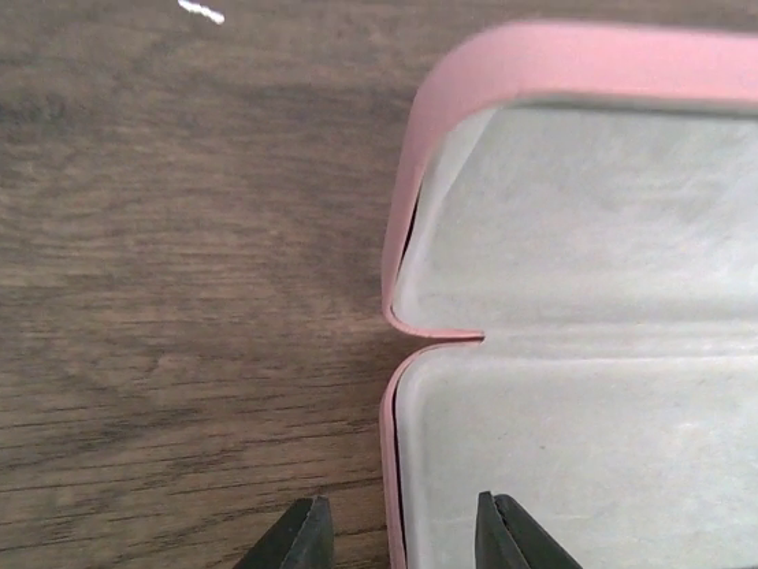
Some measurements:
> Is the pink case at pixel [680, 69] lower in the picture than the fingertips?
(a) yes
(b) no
(b) no
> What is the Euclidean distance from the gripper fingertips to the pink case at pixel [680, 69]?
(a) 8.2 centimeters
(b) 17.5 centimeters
(a) 8.2 centimeters
